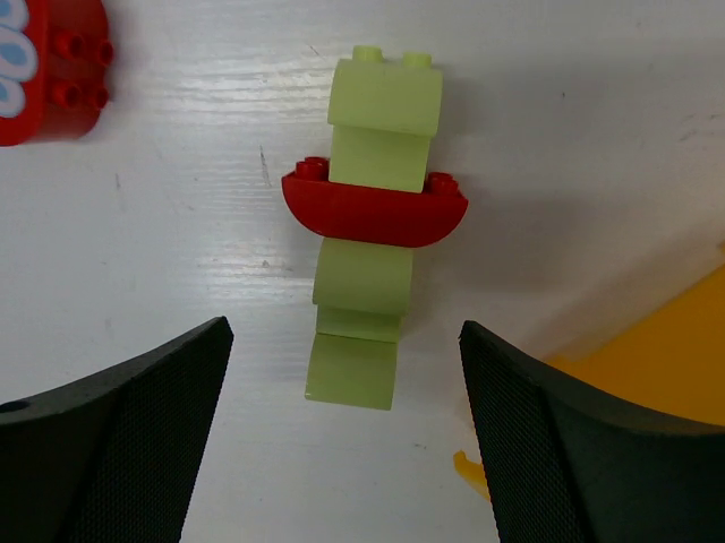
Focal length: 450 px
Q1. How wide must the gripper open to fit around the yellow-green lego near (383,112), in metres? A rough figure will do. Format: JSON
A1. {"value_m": 0.03}

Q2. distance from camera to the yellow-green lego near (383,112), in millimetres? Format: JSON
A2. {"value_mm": 134}

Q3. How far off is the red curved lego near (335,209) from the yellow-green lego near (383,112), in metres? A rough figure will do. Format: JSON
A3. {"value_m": 0.04}

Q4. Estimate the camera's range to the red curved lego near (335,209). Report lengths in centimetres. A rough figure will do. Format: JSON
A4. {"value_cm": 15}

